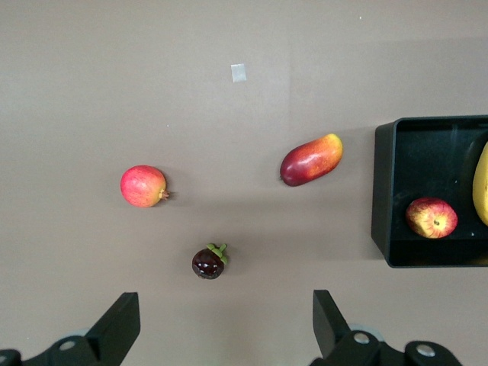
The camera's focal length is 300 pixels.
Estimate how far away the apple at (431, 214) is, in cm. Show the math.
Actual size ~ 7.1 cm
Edges: (431, 197), (431, 239)
Size in pixels = 239 - 197 = 42 px
Depth = focal length * actual size / size in pixels = 300 * 7.1 / 42 = 50.7 cm
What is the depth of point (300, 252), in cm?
58.8
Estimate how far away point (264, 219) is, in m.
0.578
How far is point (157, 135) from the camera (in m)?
0.557
